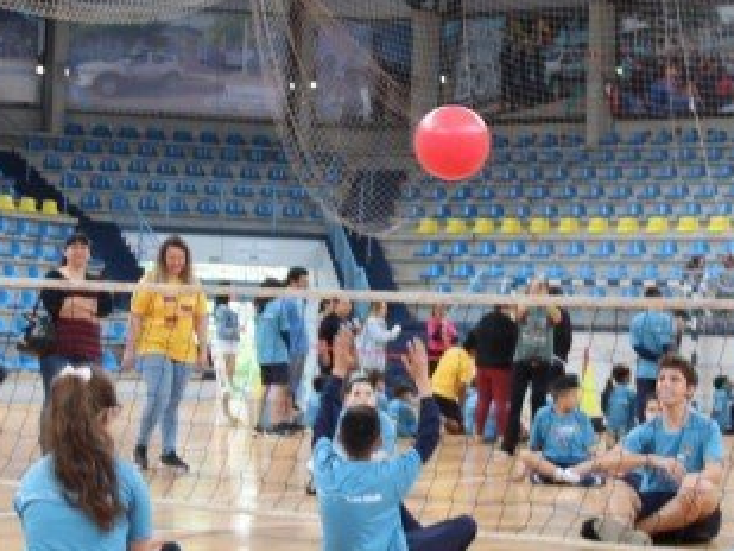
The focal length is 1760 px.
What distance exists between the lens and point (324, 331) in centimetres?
1655

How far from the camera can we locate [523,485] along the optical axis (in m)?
13.1

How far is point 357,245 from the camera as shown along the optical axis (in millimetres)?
31733

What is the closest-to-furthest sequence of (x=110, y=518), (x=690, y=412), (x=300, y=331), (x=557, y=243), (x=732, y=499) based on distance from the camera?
1. (x=110, y=518)
2. (x=690, y=412)
3. (x=732, y=499)
4. (x=300, y=331)
5. (x=557, y=243)

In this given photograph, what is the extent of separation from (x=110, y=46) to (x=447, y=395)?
1923cm

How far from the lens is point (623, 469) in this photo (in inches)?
372

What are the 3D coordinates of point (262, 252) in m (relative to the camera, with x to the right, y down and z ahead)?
(-1.94, -0.42, 32.77)

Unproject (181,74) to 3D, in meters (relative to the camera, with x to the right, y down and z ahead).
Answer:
(-3.65, -3.95, 34.63)

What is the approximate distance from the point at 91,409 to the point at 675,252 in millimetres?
22786

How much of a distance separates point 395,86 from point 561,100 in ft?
15.9

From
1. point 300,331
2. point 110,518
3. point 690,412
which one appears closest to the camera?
point 110,518

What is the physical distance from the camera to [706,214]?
29.1 m

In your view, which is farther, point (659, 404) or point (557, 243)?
point (557, 243)

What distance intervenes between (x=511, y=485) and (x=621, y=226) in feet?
54.4

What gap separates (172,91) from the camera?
34666 mm

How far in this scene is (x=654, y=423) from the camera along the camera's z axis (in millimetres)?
9541

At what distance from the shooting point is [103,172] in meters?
33.0

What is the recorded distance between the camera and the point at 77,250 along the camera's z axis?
12.0 meters

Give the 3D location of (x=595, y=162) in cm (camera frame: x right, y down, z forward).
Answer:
(410, -203, 3158)

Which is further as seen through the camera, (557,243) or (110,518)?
(557,243)

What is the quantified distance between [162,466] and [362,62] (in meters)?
15.7

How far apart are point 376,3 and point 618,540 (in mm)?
22719

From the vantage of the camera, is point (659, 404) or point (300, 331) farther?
point (300, 331)
